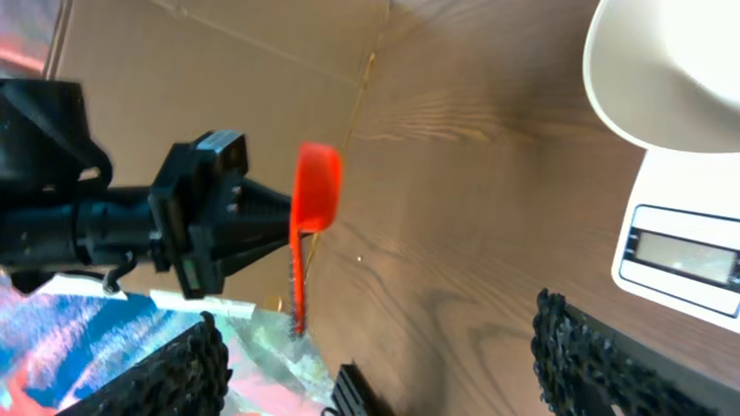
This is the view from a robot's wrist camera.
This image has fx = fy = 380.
**Question:** How far apart are the fingertips and the scale at (676, 258)?
A: 12.2cm
B: 24.4cm
C: 6.1cm
D: 48.9cm
**Answer:** B

**Question:** how far do I still have to push forward to be even with the display
A: 20.7cm
B: 12.1cm
**Answer:** B

**Question:** You're trying to reach the display. Move left or right?
A: left
B: right
**Answer:** B

